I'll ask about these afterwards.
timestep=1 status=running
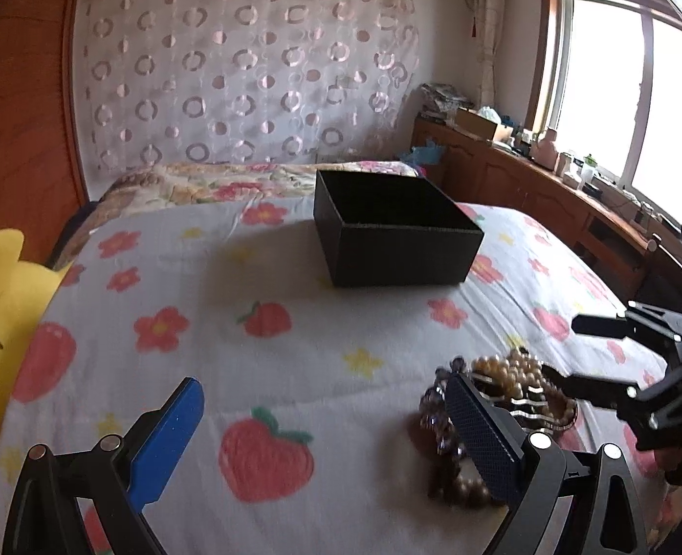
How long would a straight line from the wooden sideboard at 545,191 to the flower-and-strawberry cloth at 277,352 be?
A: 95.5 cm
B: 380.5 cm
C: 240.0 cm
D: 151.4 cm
D: 151.4 cm
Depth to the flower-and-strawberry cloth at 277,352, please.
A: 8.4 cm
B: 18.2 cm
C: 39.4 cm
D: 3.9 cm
B: 18.2 cm
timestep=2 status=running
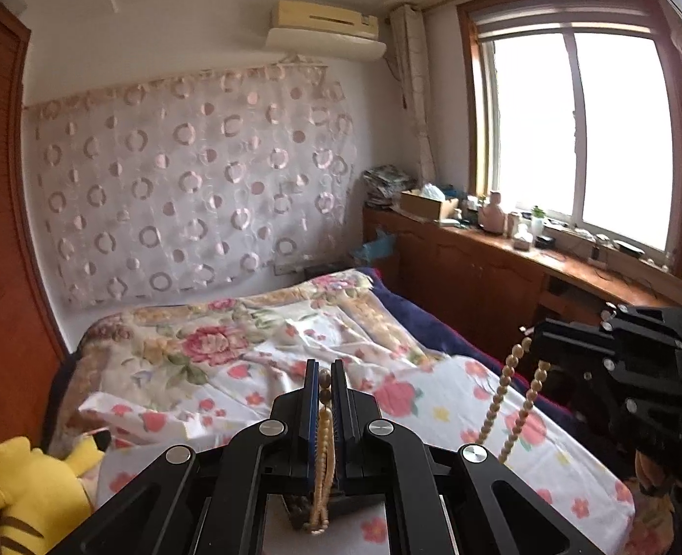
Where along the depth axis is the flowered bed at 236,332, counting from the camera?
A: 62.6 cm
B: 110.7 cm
B: 110.7 cm
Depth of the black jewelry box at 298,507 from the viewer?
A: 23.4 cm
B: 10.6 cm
A: 23.4 cm
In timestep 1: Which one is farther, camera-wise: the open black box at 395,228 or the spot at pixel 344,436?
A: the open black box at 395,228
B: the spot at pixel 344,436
A: the open black box at 395,228
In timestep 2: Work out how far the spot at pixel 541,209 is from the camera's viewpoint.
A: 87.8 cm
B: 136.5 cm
B: 136.5 cm
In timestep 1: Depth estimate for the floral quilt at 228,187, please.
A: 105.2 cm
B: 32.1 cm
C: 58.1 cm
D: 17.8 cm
A: 105.2 cm
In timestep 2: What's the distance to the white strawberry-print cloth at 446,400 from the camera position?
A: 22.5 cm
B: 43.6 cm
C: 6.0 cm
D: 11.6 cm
B: 43.6 cm
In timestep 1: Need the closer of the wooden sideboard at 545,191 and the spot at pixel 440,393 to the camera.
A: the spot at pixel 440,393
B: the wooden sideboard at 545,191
A: the spot at pixel 440,393
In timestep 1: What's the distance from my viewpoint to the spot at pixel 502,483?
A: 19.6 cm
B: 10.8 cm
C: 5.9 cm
C: 5.9 cm
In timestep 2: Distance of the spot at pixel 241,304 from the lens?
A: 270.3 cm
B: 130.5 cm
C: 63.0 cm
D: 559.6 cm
B: 130.5 cm
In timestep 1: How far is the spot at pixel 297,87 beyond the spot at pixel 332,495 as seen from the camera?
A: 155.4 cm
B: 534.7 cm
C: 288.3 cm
A: 155.4 cm
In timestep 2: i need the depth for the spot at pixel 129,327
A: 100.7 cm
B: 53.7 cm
A: 100.7 cm
